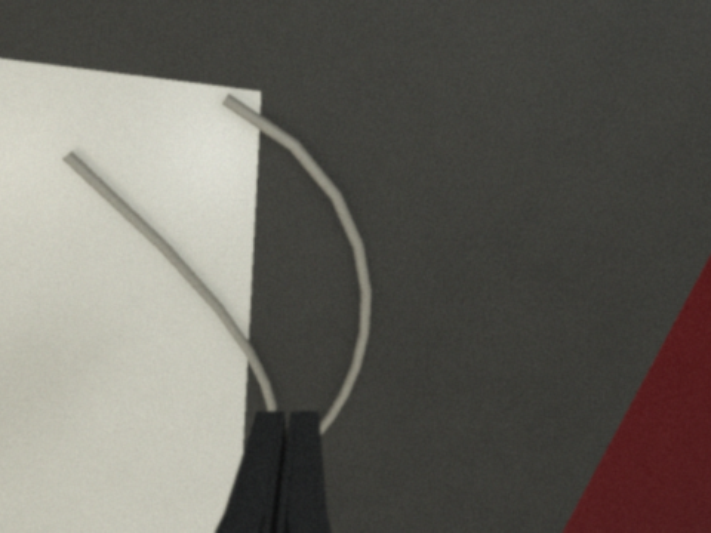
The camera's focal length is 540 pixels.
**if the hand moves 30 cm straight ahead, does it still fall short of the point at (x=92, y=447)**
No

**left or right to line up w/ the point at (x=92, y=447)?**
Left

